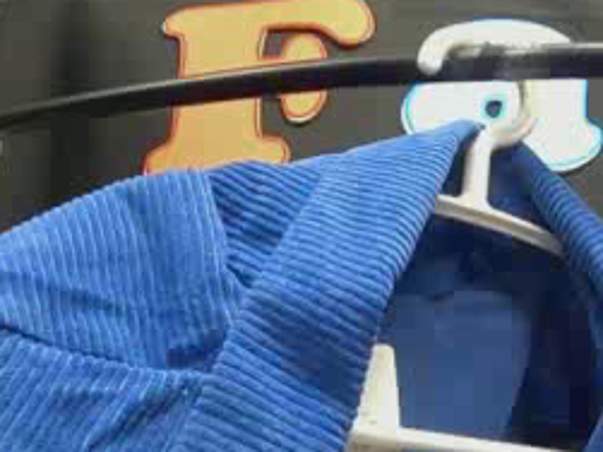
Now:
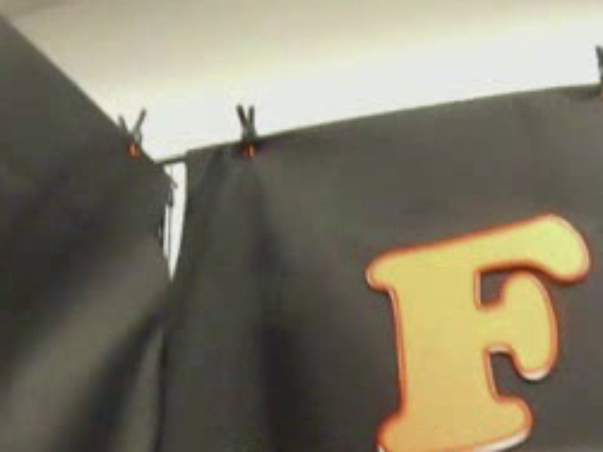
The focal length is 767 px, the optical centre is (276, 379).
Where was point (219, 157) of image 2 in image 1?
out of view
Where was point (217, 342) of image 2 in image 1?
[15, 77]
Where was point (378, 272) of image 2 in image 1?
[173, 23]
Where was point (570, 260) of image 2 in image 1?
[354, 28]
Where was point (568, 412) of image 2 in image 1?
hidden
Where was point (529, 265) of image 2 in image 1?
[314, 28]
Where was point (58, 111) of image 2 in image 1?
out of view
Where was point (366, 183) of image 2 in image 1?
out of view
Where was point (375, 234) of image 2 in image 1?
out of view
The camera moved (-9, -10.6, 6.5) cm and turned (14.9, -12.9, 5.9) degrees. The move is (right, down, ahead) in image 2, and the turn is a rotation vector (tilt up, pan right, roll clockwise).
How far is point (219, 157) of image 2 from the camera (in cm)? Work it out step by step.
In image 1: out of view, so can't triangulate
Estimated depth ≈ 116.2 cm
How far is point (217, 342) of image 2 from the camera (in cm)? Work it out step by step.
In image 1: (15, 77)
Lens distortion: too large to triangulate
Estimated depth ≈ 102.0 cm
